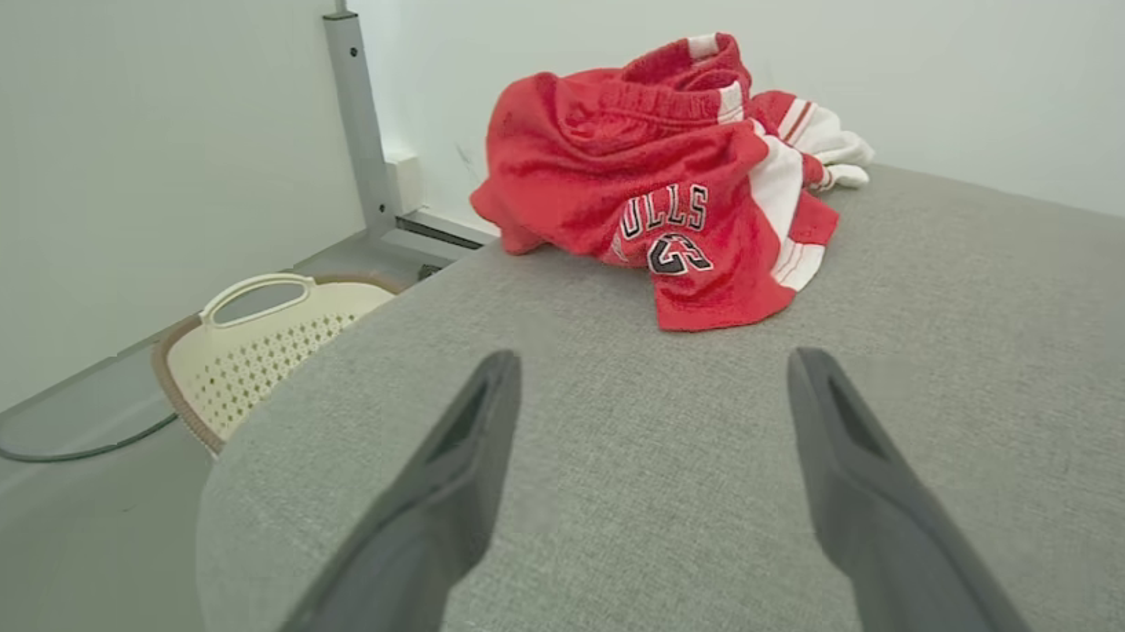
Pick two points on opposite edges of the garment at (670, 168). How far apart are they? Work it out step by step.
Physical size ≈ 19.9 cm
Edge pixels: (507, 88), (823, 244)
Apparent size = sqrt((823 - 507)^2 + (244 - 88)^2) = 352 px
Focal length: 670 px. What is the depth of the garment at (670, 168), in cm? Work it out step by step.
Depth = focal length * physical size / apparent size = 670 * 19.9 / 352 = 37.9 cm
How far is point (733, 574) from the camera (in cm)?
23.0
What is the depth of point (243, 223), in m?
0.883
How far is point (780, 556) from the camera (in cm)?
23.4
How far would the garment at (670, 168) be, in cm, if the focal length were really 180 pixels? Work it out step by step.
Depth = focal length * physical size / apparent size = 180 * 19.9 / 352 = 10.2 cm
